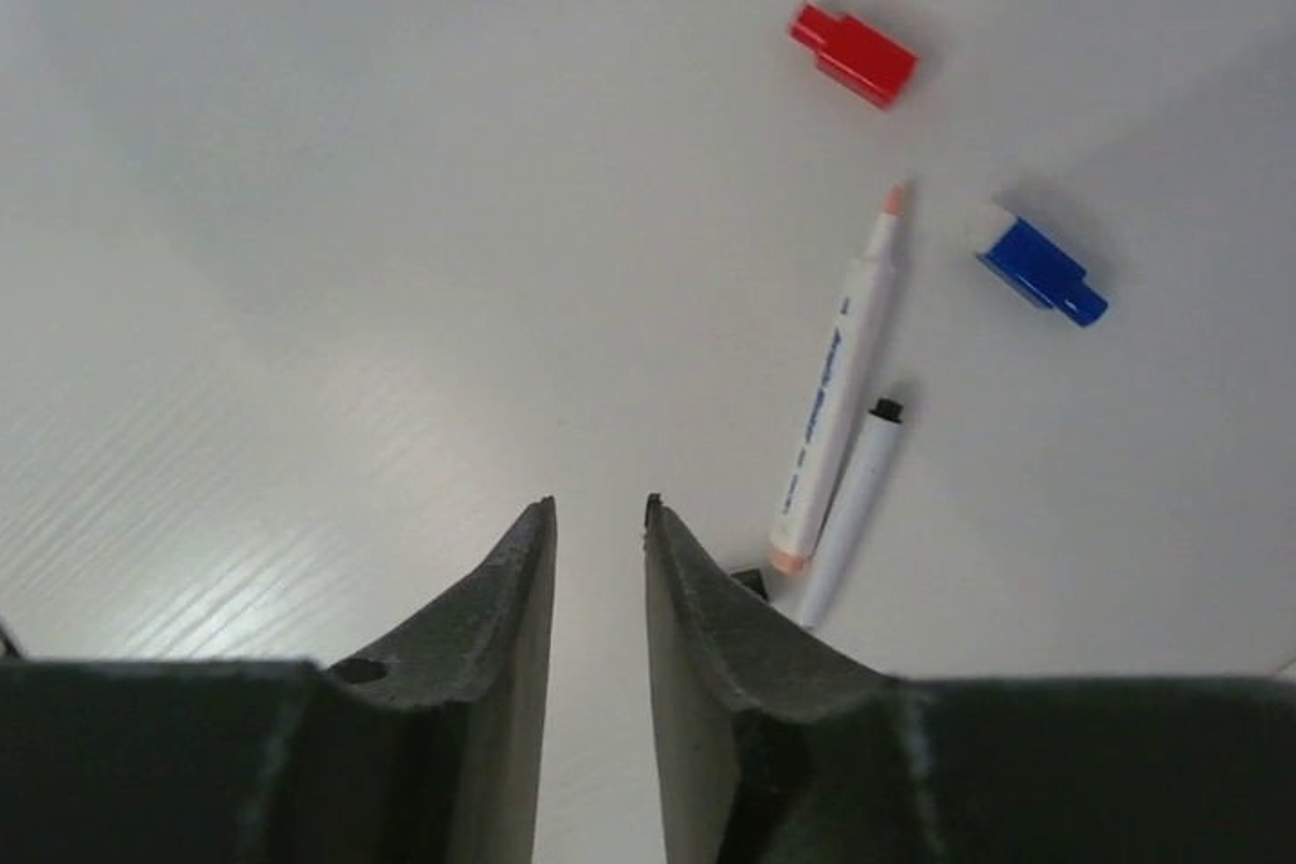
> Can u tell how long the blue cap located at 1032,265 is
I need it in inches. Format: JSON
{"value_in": 1.3}
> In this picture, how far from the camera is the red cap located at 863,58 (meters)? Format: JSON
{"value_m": 0.199}
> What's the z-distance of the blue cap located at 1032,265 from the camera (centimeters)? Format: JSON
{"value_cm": 19.9}
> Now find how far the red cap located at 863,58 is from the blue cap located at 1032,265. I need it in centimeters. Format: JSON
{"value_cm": 6.9}
